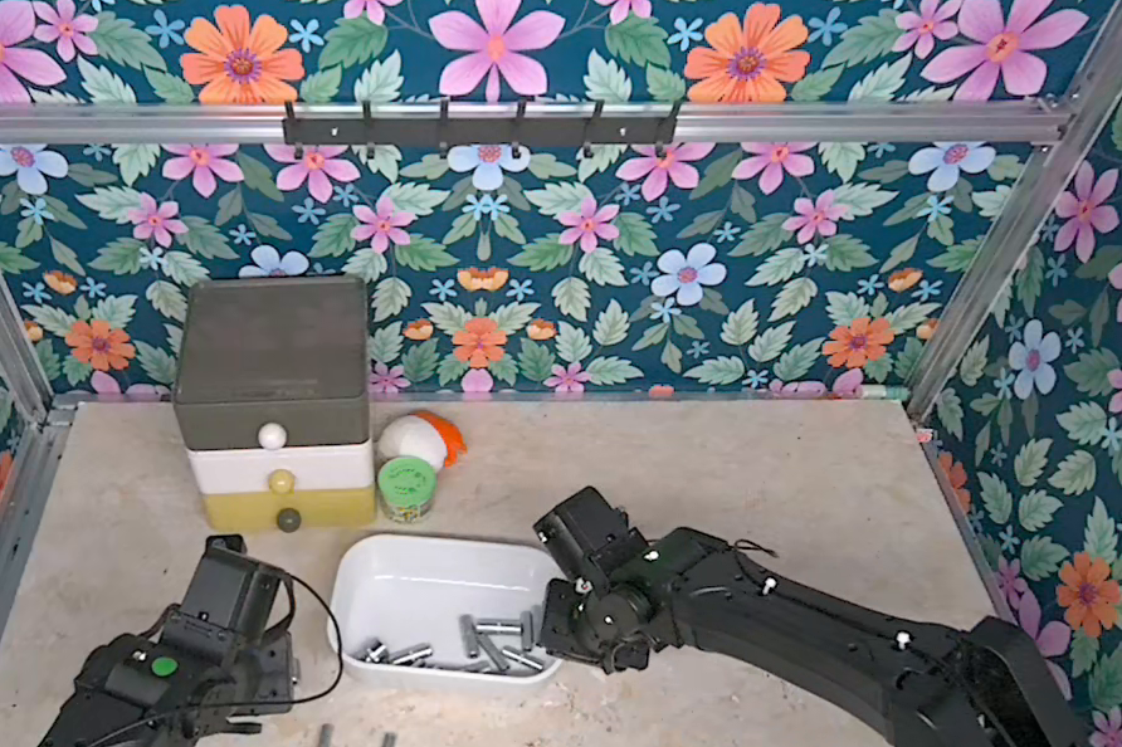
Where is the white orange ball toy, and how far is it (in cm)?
(424, 435), 112.7 cm
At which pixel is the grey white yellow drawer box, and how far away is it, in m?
(273, 395), 0.942 m
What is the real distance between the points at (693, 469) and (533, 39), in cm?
54.1
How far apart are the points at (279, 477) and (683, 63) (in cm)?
59.2
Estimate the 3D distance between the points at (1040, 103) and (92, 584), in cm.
113.2
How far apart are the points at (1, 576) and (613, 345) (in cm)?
80.2
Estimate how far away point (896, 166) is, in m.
1.01
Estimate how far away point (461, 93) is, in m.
0.94
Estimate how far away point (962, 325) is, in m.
1.15
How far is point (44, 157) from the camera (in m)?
0.99
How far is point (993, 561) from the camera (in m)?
1.12
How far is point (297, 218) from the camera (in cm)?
106.1
